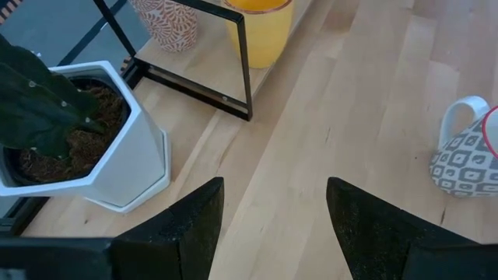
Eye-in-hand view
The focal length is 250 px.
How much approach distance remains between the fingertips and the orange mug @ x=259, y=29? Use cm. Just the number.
21.9

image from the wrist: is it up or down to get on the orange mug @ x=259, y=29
up

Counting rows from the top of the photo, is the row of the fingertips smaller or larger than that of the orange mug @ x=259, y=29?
larger

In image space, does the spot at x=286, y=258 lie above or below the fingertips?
below

